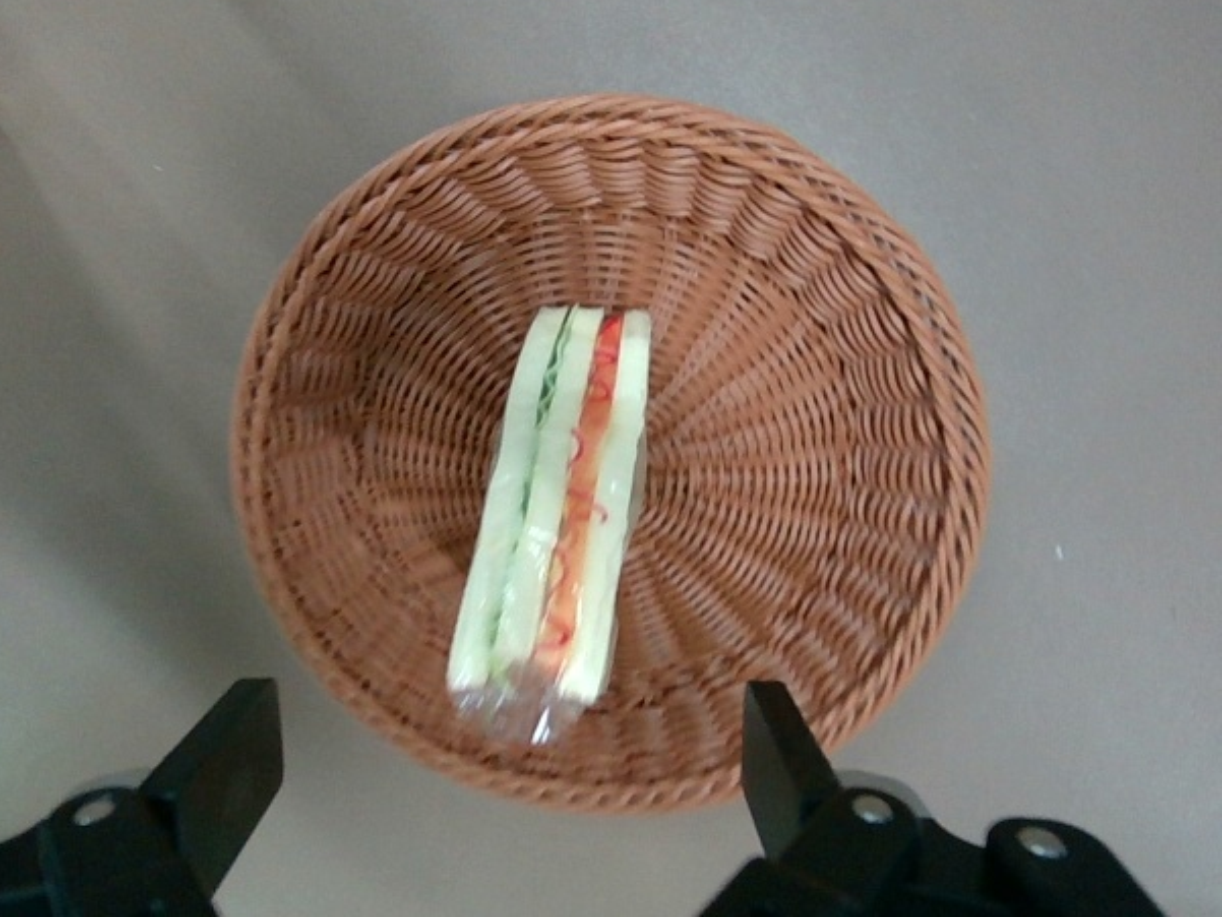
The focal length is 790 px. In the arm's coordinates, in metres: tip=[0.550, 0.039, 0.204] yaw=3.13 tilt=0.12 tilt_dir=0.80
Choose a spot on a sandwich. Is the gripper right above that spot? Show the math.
Sandwich: pixel (554, 519)
Going straight down, the gripper lands at: (565, 514)
Error right in the picture ≈ -0.005 m
Error up in the picture ≈ -0.002 m
Picture right, in the arm's axes = (cos(yaw), sin(yaw)) = (cos(3.13), sin(3.13)) = (-1.000, 0.012)
Picture up, in the arm's axes = (-sin(yaw), cos(yaw)) = (-0.012, -1.000)
Move = error right · picture right + error up · picture up = -0.005 · (-1.000, 0.012) + (-0.002) · (-0.012, -1.000) = (0.005, 0.002) m
Target = tip + move = (0.550, 0.039) + (0.005, 0.002) = (0.555, 0.041) m
Length of the move = √(0.005² + 0.002²) = 0.005 m
Lined up (within 0.02 m)? 0.005 < 0.02, so yes
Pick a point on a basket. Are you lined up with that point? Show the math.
Basket: pixel (796, 389)
Going straight down, the gripper lands at: (565, 514)
Error right in the picture ≈ 0.089 m
Error up in the picture ≈ 0.028 m
Picture right, in the arm's axes = (cos(yaw), sin(yaw)) = (cos(3.13), sin(3.13)) = (-1.000, 0.012)
Picture up, in the arm's axes = (-sin(yaw), cos(yaw)) = (-0.012, -1.000)
Move = error right · picture right + error up · picture up = 0.089 · (-1.000, 0.012) + 0.028 · (-0.012, -1.000) = (-0.089, -0.027) m
Target = tip + move = (0.550, 0.039) + (-0.089, -0.027) = (0.461, 0.012) m
Length of the move = √((-0.089)² + (-0.027)²) = 0.093 m
Lined up (within 0.02 m)? 0.093 ≥ 0.02, so no
